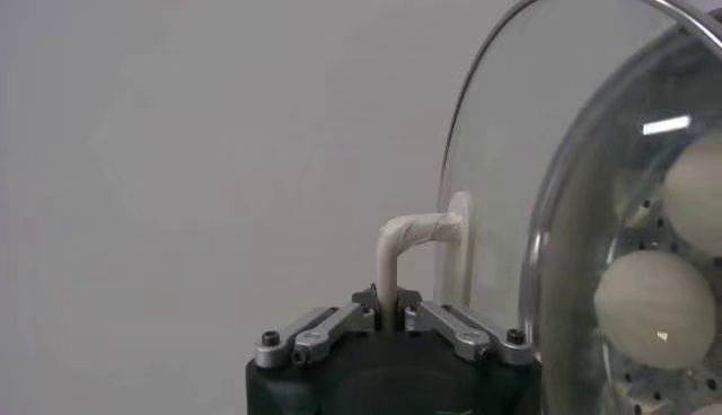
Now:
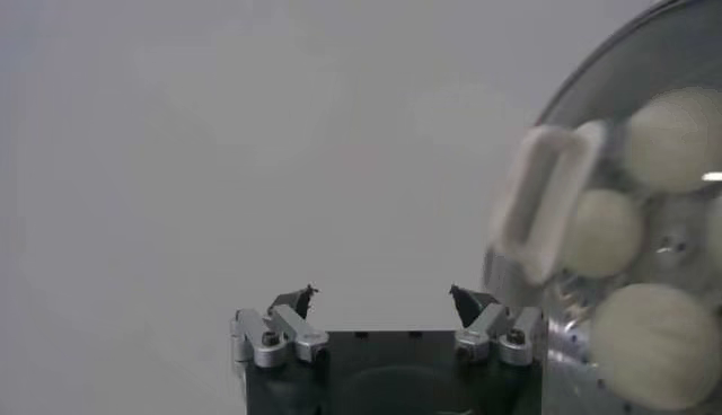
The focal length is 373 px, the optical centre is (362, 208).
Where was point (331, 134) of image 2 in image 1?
[315, 227]
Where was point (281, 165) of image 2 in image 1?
[271, 272]
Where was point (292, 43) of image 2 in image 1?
[255, 144]
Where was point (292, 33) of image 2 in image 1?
[252, 133]
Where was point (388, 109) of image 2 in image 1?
[370, 185]
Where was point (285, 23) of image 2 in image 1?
[243, 125]
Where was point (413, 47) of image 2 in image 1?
[380, 113]
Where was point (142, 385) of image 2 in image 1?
out of view
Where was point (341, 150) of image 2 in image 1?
[329, 241]
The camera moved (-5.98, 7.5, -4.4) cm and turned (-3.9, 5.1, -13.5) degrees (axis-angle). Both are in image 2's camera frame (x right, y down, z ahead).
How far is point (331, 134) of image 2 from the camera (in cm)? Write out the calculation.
Same point in image 1: (315, 227)
Lens distortion: small
With the camera's turn undone = (315, 227) rotated by (3.9, -5.1, 13.5) degrees = (281, 186)
Shift in y = 186 − 134 = 52 px
Pixels from centre = 186 − 208 = -22 px
Depth = (focal length × move down − pixels from centre × move ahead) ÷ shift = (373 × 7.5 − (-22) × (-4.4)) ÷ 52 = (2797.5 − 96.8) ÷ 52 = 2700.7 ÷ 52 = 51.9 cm
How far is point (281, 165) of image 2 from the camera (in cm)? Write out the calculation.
Same point in image 1: (271, 272)
Lens distortion: small
With the camera's turn undone = (271, 272) rotated by (3.9, -5.1, 13.5) degrees = (226, 220)
Shift in x = 226 − 281 = -55 px
Pixels from centre = 226 − 362 = -136 px
Depth = (focal length × move right − pixels from centre × move ahead) ÷ shift = (373 × (-5.98) − (-136) × (-4.4)) ÷ (-55) = (-2230.54 − 598.4) ÷ (-55) = -2828.94 ÷ (-55) = 51.4 cm
